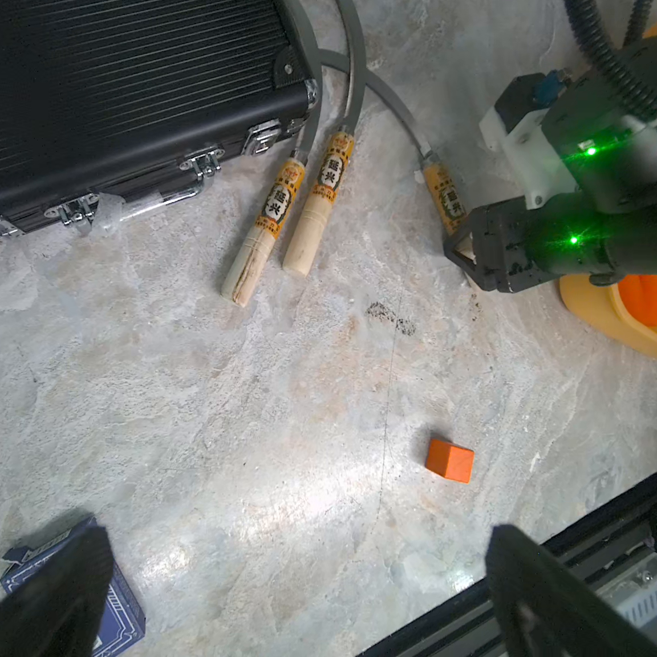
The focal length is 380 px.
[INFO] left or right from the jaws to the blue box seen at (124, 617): left
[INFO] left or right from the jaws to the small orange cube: right
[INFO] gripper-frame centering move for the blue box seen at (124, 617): left: 128mm, then down: 222mm
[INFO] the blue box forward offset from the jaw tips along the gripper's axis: 98mm
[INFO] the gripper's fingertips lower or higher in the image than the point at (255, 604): higher
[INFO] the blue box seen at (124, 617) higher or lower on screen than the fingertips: lower
